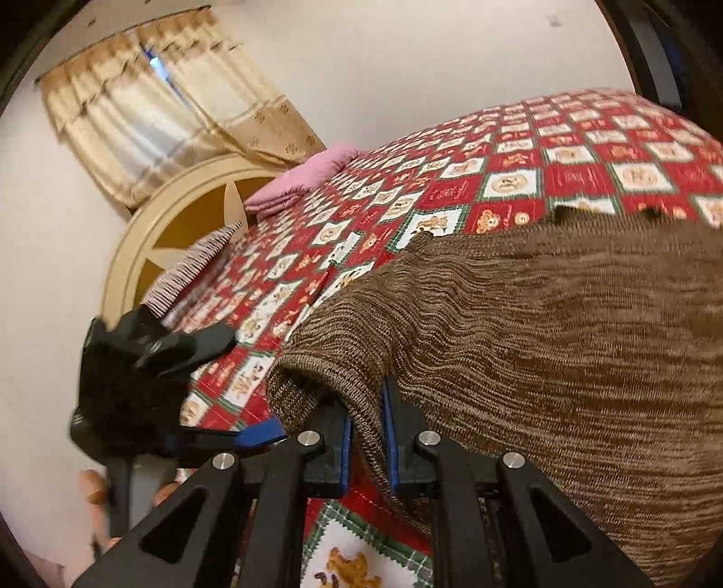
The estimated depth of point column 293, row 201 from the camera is 118.1 centimetres.
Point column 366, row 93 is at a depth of 158.6 centimetres.
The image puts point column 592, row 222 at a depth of 17.4 centimetres.
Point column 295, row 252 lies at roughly 59.7 centimetres from the camera.
